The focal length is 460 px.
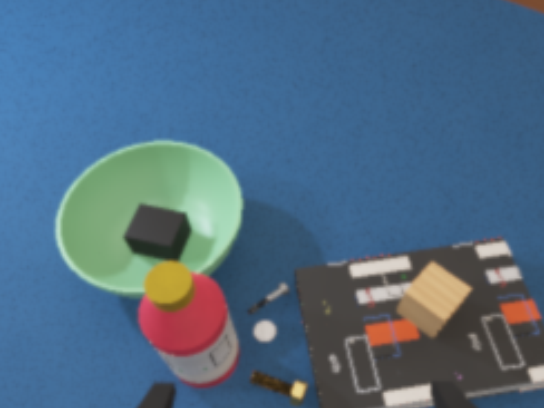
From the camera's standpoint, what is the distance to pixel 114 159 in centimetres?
46.5

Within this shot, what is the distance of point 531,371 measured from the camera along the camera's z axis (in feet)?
1.12

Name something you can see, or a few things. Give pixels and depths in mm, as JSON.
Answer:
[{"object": "book", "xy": [400, 353], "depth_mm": 357}, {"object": "block", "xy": [433, 299], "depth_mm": 346}, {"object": "bolt", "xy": [282, 386], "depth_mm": 357}, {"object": "coin", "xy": [264, 331], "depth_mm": 400}, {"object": "bottle", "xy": [188, 324], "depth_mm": 295}, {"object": "bowl", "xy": [148, 181], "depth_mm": 486}]

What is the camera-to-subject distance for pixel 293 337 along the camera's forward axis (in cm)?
39.7

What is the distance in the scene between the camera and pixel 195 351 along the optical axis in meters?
0.31

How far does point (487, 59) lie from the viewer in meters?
0.61

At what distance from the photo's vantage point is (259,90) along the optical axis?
0.60 metres

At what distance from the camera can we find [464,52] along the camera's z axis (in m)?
0.62

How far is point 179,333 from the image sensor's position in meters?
0.30
